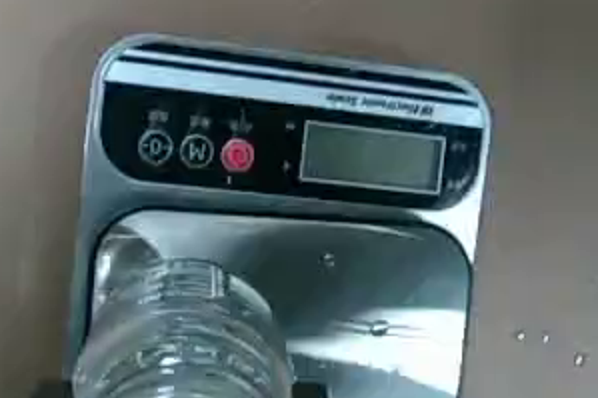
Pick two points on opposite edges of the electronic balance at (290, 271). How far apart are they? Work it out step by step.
Actual size ~ 14.0 cm
Opposite edges: (78, 246), (469, 293)
Size in pixels = sqrt((469 - 78)**2 + (293 - 246)**2) = 394 px
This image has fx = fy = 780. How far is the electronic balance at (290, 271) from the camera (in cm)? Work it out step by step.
Depth = focal length * actual size / size in pixels = 780 * 14.0 / 394 = 27.7 cm
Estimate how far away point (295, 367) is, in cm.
27.1
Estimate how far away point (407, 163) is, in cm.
28.4
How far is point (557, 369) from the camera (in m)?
0.324
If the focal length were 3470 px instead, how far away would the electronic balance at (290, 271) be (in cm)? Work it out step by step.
Depth = focal length * actual size / size in pixels = 3470 * 14.0 / 394 = 123.3 cm
